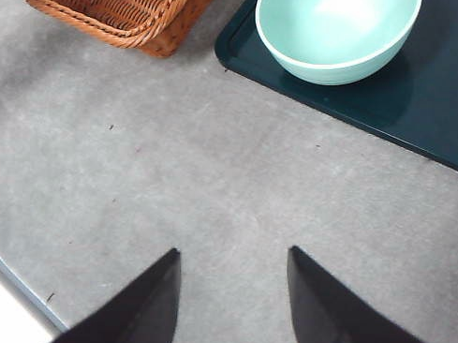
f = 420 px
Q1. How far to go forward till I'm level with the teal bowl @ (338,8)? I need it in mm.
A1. 285 mm

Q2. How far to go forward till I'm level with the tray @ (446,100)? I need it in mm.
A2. 207 mm

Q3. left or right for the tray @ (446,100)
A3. right

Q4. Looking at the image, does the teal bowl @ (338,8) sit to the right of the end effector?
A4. yes

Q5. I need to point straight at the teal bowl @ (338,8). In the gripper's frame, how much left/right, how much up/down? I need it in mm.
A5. right by 92 mm and up by 61 mm

